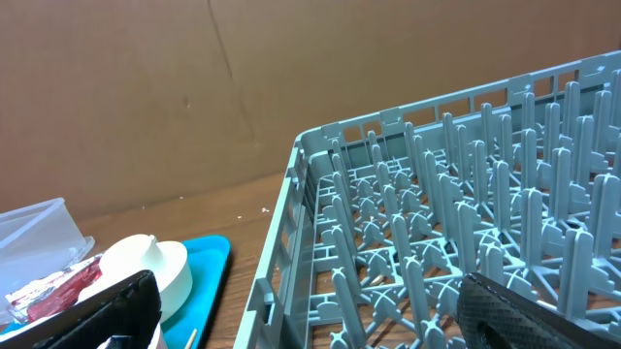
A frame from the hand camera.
Input: Compare the point at column 575, row 193 with the point at column 368, row 159: which one is closer to the camera?
Output: The point at column 575, row 193 is closer to the camera.
Input: Compare the point at column 112, row 315 with the point at column 584, row 50: which one is closer to the camera?
Output: The point at column 112, row 315 is closer to the camera.
Input: Compare the point at column 264, row 131 with the point at column 241, row 245: which one is closer to the camera?
Output: The point at column 241, row 245 is closer to the camera.
Input: How far into the scene is the point at column 488, row 227, counting from the camera?
Output: About 34.0 centimeters.
Input: So how far is the point at column 264, row 131 from the point at column 368, row 159?
Output: It's about 22.6 centimeters.
Input: From the point at column 584, row 50, how far is the point at column 241, row 245?
Output: Roughly 66.0 centimeters in a straight line.
Input: What distance is there between the point at column 488, row 227 and the point at column 112, row 315?
Output: Roughly 36.1 centimeters in a straight line.
